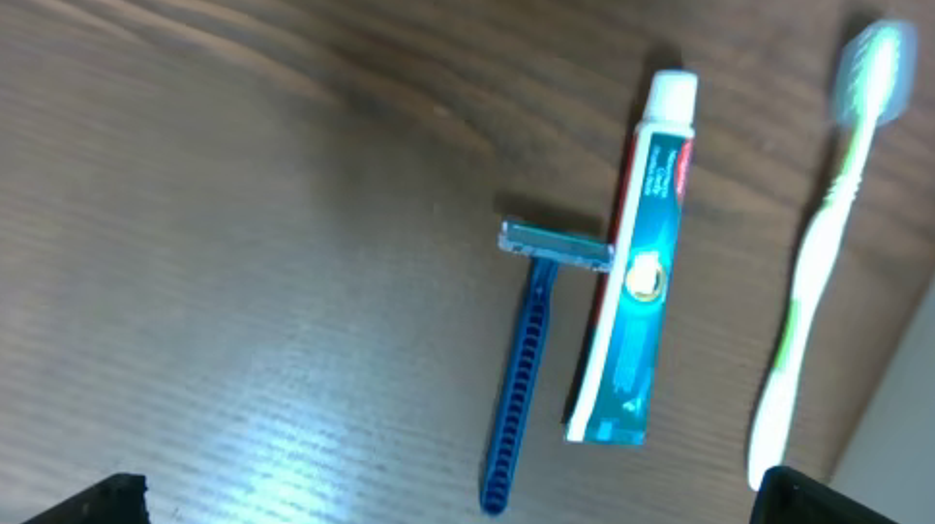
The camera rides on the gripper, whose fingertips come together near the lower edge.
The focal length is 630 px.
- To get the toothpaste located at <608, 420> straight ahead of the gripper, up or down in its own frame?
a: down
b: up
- a
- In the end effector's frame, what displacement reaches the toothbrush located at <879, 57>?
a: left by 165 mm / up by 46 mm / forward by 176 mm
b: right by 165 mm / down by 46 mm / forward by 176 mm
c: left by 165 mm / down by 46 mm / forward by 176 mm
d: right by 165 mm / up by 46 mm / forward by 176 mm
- d
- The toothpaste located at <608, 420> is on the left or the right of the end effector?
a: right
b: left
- a
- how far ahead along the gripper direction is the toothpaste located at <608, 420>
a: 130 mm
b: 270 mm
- a
